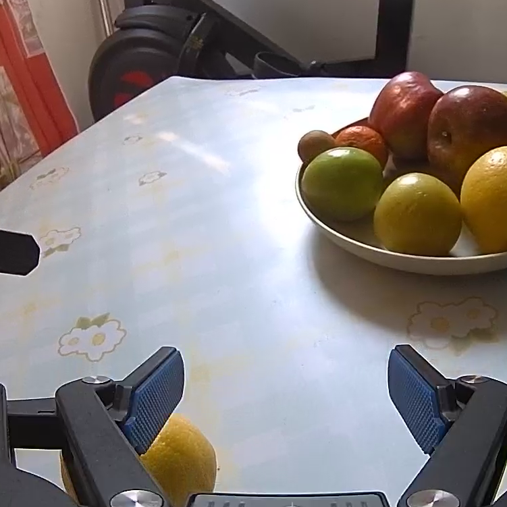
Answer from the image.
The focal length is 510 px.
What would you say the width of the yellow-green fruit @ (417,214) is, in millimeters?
47mm
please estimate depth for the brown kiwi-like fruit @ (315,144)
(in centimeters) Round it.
33cm
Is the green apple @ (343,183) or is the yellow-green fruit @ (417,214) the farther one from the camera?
the green apple
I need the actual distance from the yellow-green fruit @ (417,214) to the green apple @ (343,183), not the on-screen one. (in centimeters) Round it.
6cm
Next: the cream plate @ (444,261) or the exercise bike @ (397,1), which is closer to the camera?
the cream plate
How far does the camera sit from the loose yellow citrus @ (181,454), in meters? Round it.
0.16m
